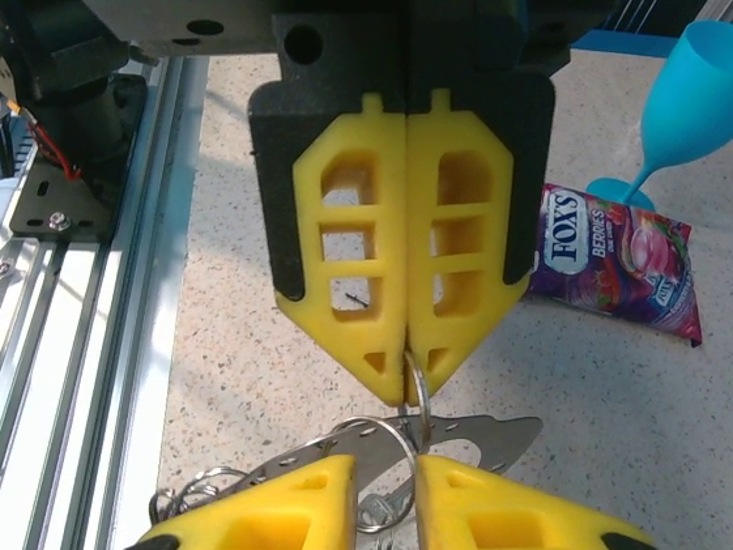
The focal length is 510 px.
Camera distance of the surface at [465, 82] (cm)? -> 8.5
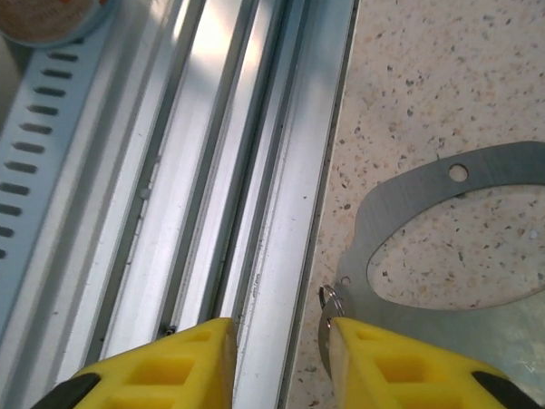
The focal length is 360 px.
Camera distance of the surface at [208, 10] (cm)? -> 19.9
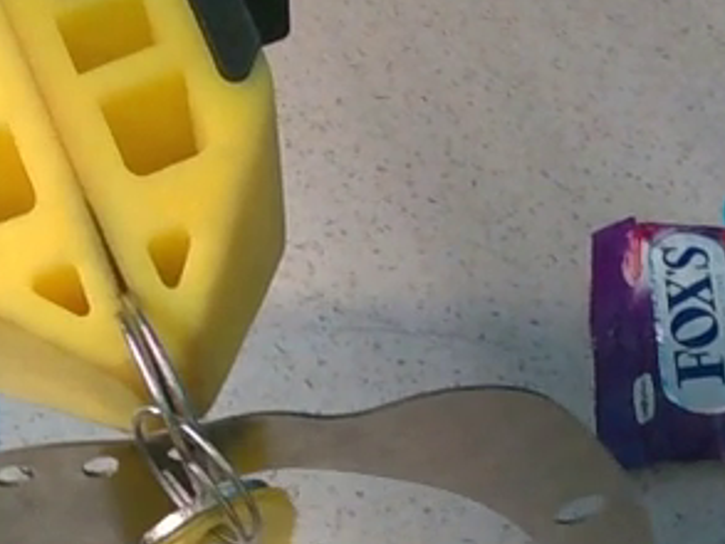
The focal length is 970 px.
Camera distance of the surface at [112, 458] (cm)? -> 10.7
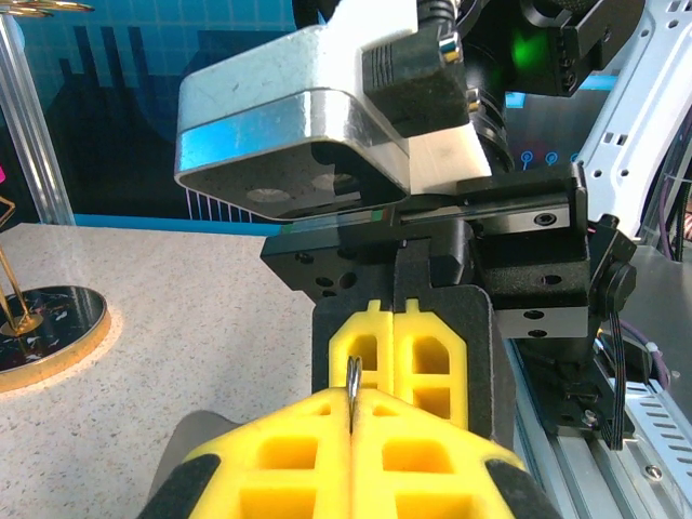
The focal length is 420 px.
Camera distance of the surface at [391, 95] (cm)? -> 7.6
